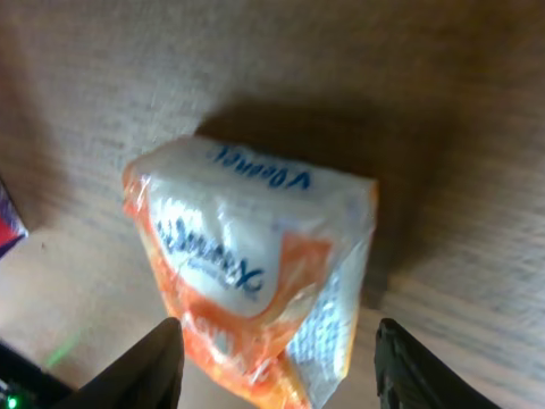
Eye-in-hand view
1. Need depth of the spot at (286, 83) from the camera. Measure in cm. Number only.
7.5
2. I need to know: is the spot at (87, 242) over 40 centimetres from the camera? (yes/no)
No
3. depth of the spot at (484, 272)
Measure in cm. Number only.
7.9
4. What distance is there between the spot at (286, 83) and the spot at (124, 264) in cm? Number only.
11.9
